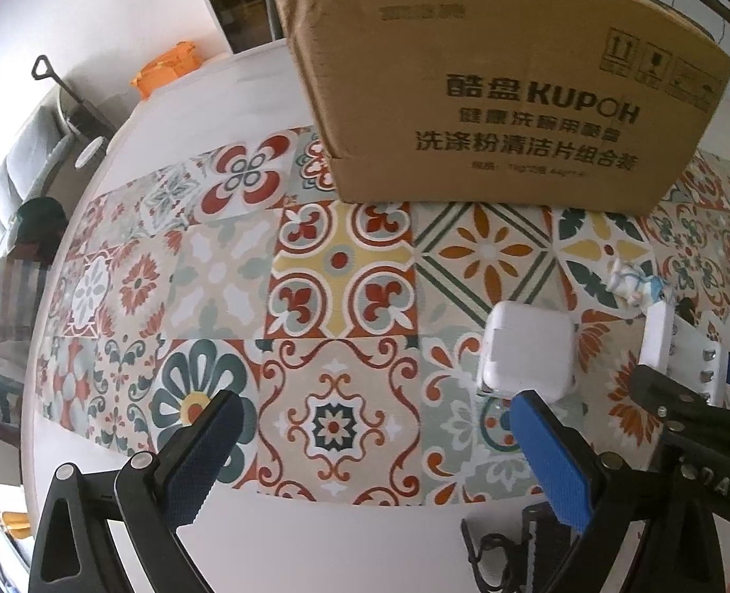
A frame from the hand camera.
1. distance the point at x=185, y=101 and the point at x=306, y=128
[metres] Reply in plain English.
The vector from the point at x=185, y=101 to the point at x=306, y=128 has a length of 0.274 metres.
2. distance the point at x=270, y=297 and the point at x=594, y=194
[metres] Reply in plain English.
The vector from the point at x=270, y=297 to the point at x=594, y=194 has a length of 0.219 metres.
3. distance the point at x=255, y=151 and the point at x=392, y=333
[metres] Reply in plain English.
The vector from the point at x=255, y=151 to the point at x=392, y=333 has a length of 0.210 metres.
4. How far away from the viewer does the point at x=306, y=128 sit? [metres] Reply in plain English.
From the viewpoint of this photo, the point at x=306, y=128 is 0.263 metres away.
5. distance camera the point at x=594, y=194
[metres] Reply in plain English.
The depth of the point at x=594, y=194 is 0.162 metres.
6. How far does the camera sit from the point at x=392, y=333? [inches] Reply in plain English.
Along the camera's viewing axis, the point at x=392, y=333 is 6.9 inches out.
